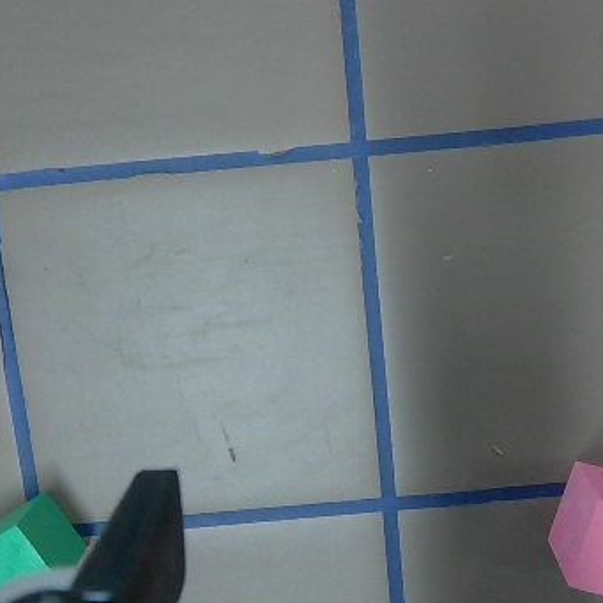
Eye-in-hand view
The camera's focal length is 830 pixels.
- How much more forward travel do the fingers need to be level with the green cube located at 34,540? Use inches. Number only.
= 12.6
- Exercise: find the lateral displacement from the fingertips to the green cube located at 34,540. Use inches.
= 9.0 to the left
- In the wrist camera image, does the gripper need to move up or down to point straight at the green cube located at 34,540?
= down
